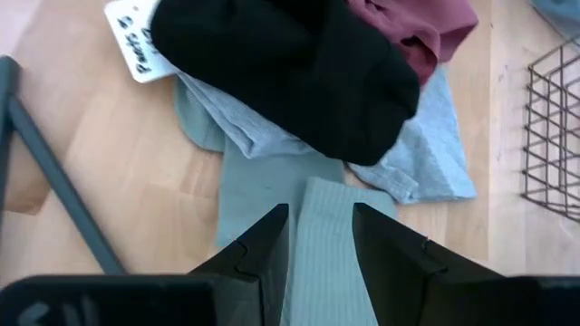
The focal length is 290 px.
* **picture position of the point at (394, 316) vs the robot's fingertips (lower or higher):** lower
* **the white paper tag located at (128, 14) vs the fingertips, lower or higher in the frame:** higher
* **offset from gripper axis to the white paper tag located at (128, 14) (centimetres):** 11.0 to the left / 8.0 up
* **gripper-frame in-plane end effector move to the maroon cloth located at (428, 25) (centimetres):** 8.0 to the right / 7.4 up
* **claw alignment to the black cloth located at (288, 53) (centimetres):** 1.2 to the left / 5.6 up
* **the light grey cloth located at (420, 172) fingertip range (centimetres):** 15.4
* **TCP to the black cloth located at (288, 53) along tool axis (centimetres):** 6.6
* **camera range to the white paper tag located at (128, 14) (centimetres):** 17.7
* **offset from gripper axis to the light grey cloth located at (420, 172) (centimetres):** 9.2 to the right / 3.1 down
